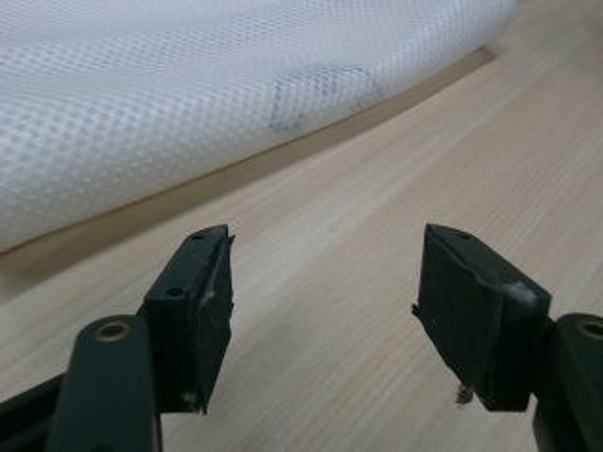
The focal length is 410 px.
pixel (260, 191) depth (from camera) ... 6.7 inches.
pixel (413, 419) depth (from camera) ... 5.0 inches.
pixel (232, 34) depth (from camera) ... 8.8 inches.
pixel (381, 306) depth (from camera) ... 5.8 inches.
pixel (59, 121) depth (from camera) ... 5.3 inches.
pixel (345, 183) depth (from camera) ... 7.0 inches.
